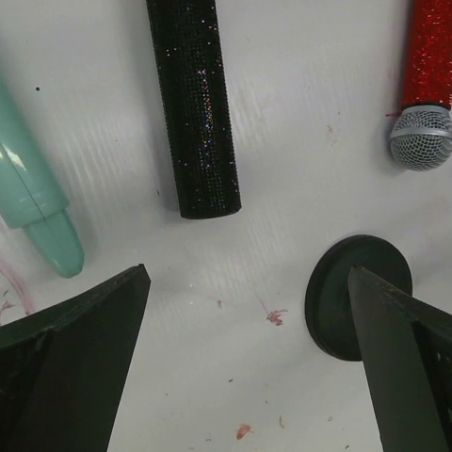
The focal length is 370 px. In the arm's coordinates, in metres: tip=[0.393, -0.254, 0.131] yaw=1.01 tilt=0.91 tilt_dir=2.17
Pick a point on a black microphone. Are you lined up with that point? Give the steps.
Black microphone: at (184, 27)
Where the gripper would land if lowered vertically: (177, 249)
Error right in the picture ~ -0.006 m
Error up in the picture ~ 0.125 m
Picture right, in the arm's axes = (cos(yaw), sin(yaw)) = (cos(1.01), sin(1.01)) = (0.532, 0.847)
Picture up, in the arm's axes = (-sin(yaw), cos(yaw)) = (-0.847, 0.532)
Move = error right * picture right + error up * picture up = -0.006 * (0.532, 0.847) + 0.125 * (-0.847, 0.532) = (-0.109, 0.061) m
Goal = tip + move = (0.393, -0.254) + (-0.109, 0.061) = (0.284, -0.193) m
Length of the move = sqrt((-0.109)**2 + 0.061**2) = 0.125 m
Lined up (within 0.02 m)? 0.125 >= 0.02, so no
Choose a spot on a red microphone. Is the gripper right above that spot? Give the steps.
Red microphone: at (423, 136)
Where the gripper would land if lowered vertically: (177, 249)
Error right in the picture ~ 0.178 m
Error up in the picture ~ 0.082 m
Picture right, in the arm's axes = (cos(yaw), sin(yaw)) = (cos(1.01), sin(1.01)) = (0.532, 0.847)
Picture up, in the arm's axes = (-sin(yaw), cos(yaw)) = (-0.847, 0.532)
Move = error right * picture right + error up * picture up = 0.178 * (0.532, 0.847) + 0.082 * (-0.847, 0.532) = (0.025, 0.194) m
Goal = tip + move = (0.393, -0.254) + (0.025, 0.194) = (0.418, -0.060) m
Length of the move = sqrt(0.025**2 + 0.194**2) = 0.196 m
Lined up (within 0.02 m)? 0.196 >= 0.02, so no
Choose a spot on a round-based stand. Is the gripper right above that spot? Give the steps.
Round-based stand: at (329, 315)
Where the gripper would land if lowered vertically: (177, 249)
Error right in the picture ~ 0.120 m
Error up in the picture ~ -0.060 m
Picture right, in the arm's axes = (cos(yaw), sin(yaw)) = (cos(1.01), sin(1.01)) = (0.532, 0.847)
Picture up, in the arm's axes = (-sin(yaw), cos(yaw)) = (-0.847, 0.532)
Move = error right * picture right + error up * picture up = 0.120 * (0.532, 0.847) + (-0.060) * (-0.847, 0.532) = (0.115, 0.070) m
Goal = tip + move = (0.393, -0.254) + (0.115, 0.070) = (0.508, -0.184) m
Length of the move = sqrt(0.115**2 + 0.070**2) = 0.135 m
Lined up (within 0.02 m)? 0.135 >= 0.02, so no
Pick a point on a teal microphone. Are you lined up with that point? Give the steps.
Teal microphone: at (0, 150)
Where the gripper would land if lowered vertically: (177, 249)
Error right in the picture ~ -0.092 m
Error up in the picture ~ 0.054 m
Picture right, in the arm's axes = (cos(yaw), sin(yaw)) = (cos(1.01), sin(1.01)) = (0.532, 0.847)
Picture up, in the arm's axes = (-sin(yaw), cos(yaw)) = (-0.847, 0.532)
Move = error right * picture right + error up * picture up = -0.092 * (0.532, 0.847) + 0.054 * (-0.847, 0.532) = (-0.095, -0.049) m
Goal = tip + move = (0.393, -0.254) + (-0.095, -0.049) = (0.298, -0.303) m
Length of the move = sqrt((-0.095)**2 + (-0.049)**2) = 0.107 m
Lined up (within 0.02 m)? 0.107 >= 0.02, so no
